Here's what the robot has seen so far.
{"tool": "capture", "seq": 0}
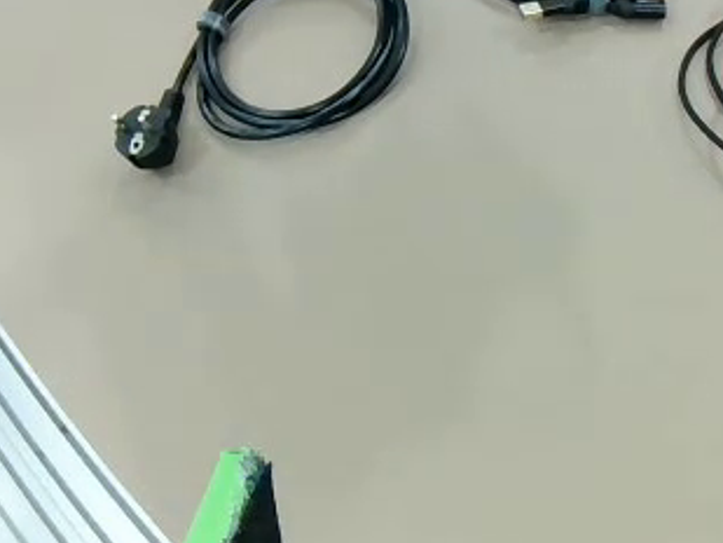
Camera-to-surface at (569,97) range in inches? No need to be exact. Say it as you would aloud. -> twenty inches
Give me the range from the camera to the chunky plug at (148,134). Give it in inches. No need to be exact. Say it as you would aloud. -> twenty inches
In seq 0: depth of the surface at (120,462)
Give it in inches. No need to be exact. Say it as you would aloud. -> nineteen inches
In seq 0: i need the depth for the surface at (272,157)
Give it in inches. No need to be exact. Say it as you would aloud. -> twenty-one inches
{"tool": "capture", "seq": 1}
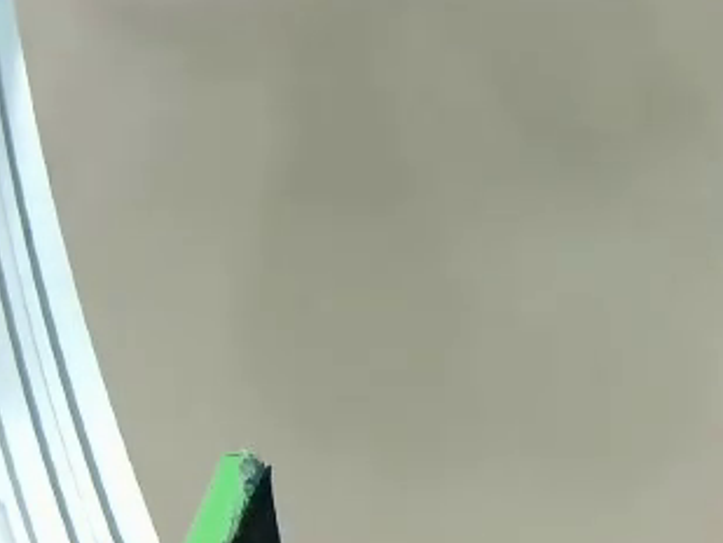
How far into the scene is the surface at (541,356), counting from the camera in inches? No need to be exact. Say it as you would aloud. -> fourteen inches
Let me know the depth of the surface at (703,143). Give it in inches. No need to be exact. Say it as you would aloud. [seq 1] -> fifteen inches
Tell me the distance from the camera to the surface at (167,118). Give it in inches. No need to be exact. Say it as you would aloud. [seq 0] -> twenty-one inches
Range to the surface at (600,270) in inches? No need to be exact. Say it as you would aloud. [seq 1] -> fifteen inches
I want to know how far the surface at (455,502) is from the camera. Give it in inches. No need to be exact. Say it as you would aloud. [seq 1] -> fourteen inches
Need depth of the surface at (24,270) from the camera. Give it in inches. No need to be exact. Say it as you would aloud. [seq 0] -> twenty-one inches
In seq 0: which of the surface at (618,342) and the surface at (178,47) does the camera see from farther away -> the surface at (178,47)
